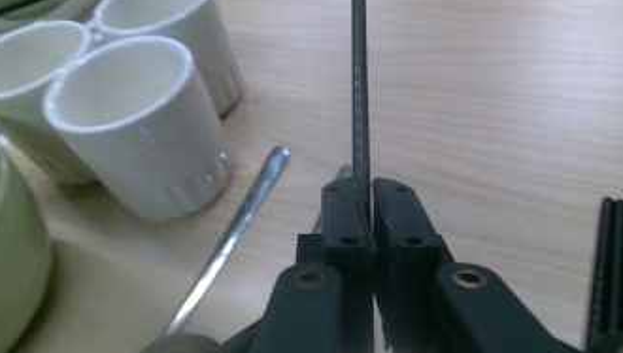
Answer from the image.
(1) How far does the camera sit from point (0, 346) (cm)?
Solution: 16.2 cm
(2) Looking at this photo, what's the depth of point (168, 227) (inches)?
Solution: 8.3 in
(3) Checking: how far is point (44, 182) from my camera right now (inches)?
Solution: 9.7 in
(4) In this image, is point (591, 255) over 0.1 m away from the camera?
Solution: Yes
